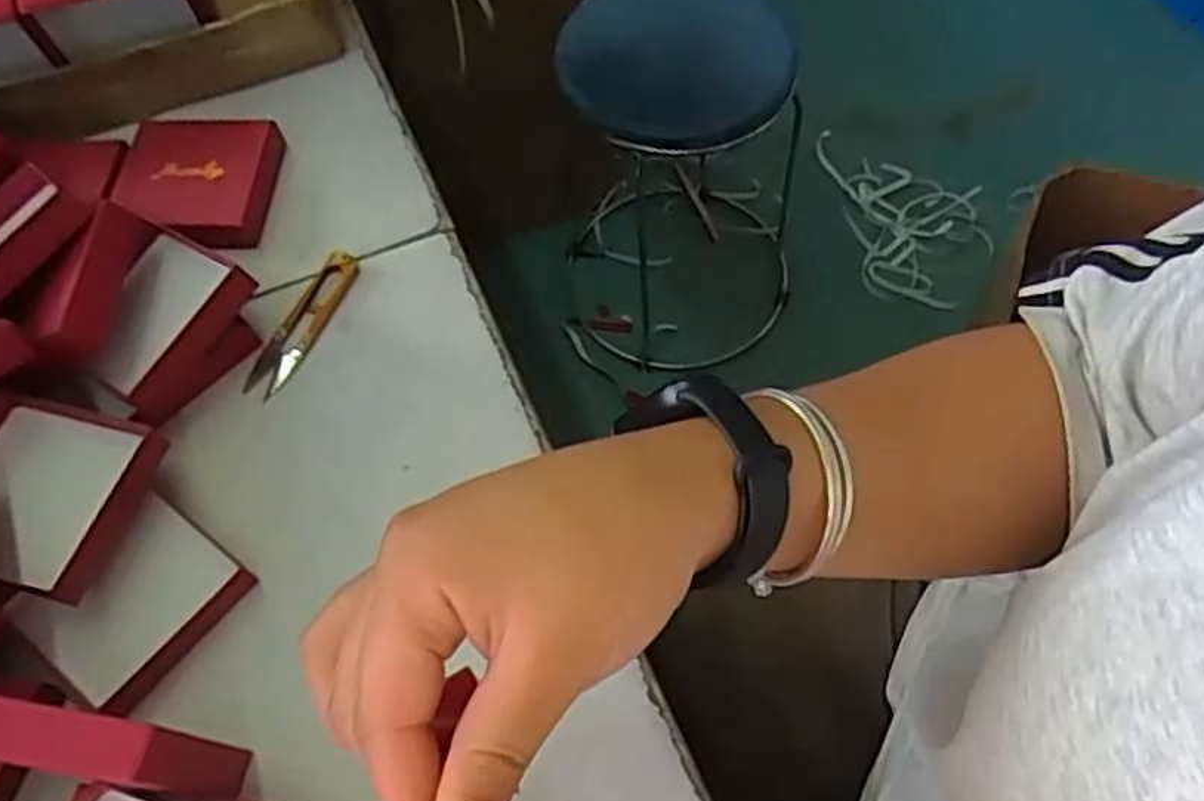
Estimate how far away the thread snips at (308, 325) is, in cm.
53.2
